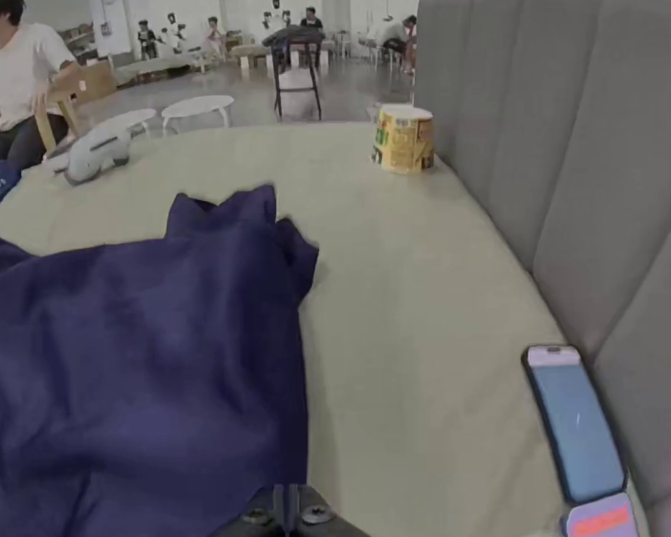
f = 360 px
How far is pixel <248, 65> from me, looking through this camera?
Maybe 610.2 cm.
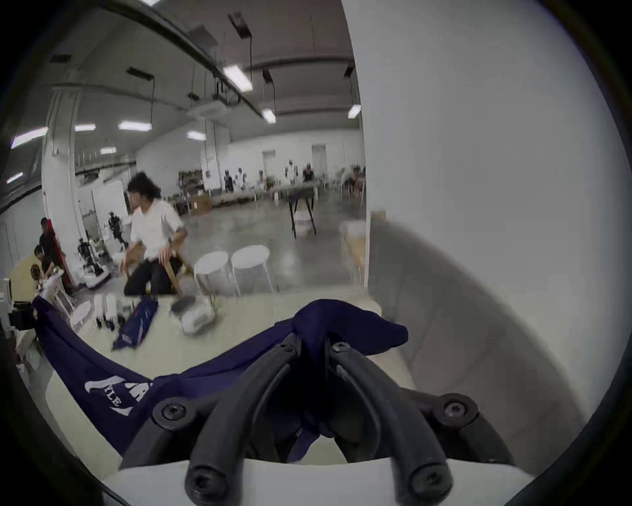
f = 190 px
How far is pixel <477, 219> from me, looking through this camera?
Maybe 26.2 cm.
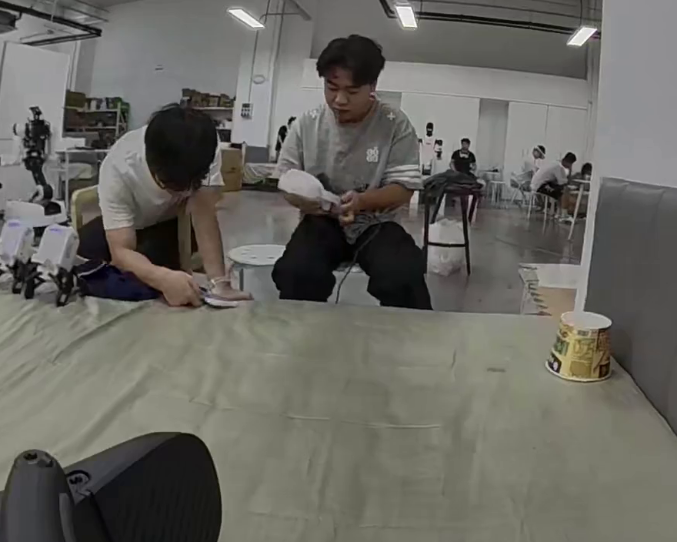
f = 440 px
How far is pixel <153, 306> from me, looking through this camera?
Maybe 105.5 cm.
